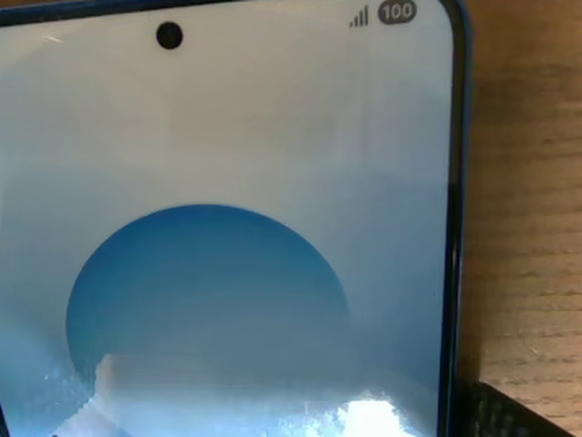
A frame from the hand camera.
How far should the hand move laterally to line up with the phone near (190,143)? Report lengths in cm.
0.4 cm left
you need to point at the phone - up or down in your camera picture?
up
